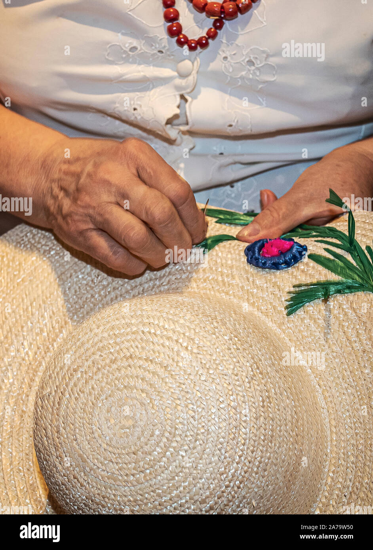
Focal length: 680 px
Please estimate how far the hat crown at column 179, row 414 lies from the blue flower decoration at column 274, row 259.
Estimated: 0.143 m.

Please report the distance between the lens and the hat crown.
Roughly 0.419 m.

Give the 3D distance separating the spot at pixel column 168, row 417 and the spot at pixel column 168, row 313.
About 0.071 m apart.

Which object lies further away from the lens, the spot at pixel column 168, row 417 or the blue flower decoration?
The blue flower decoration is farther.

